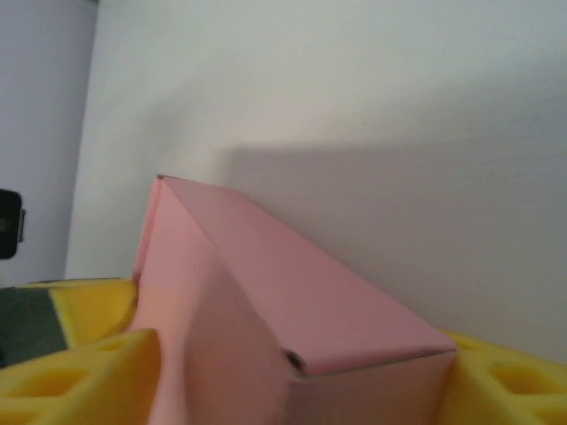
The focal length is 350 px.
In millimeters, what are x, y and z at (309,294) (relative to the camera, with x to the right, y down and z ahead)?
(6, 19, 79)

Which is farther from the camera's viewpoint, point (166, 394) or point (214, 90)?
point (214, 90)

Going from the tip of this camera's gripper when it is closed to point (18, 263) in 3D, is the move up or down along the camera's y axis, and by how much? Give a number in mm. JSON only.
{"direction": "down", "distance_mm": 53}

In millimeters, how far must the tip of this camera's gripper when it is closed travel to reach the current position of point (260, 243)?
30

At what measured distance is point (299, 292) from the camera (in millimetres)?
78

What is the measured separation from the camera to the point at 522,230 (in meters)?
0.084

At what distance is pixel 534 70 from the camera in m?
0.085

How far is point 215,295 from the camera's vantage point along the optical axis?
8.4cm

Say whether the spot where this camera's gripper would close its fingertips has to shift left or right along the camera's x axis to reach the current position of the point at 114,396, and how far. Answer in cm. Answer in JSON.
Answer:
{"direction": "left", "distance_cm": 3.6}

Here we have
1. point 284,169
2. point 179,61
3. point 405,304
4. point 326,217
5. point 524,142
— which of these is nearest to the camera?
point 524,142

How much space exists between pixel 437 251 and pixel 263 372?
0.208 feet

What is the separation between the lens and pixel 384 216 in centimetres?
11.4

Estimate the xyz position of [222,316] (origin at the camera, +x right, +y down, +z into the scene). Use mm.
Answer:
(-14, 24, 79)

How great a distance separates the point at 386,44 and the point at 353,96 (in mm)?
21

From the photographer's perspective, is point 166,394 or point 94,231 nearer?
point 166,394

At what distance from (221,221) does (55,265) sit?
0.651m

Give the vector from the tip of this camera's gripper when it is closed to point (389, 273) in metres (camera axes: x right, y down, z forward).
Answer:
(0.032, -0.016, 0.017)

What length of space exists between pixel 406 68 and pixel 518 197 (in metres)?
0.055

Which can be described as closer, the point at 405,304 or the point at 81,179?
the point at 405,304

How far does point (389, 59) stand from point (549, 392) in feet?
0.340

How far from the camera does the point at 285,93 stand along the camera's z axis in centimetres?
16.2

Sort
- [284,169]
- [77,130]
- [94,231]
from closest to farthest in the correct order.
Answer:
1. [284,169]
2. [94,231]
3. [77,130]

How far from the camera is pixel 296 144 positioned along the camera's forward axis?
6.00 inches

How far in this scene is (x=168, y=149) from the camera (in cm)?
26.8

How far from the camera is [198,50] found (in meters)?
0.245

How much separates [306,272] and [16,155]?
2.281ft

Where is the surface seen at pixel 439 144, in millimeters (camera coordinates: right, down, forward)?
(46, -20, 102)
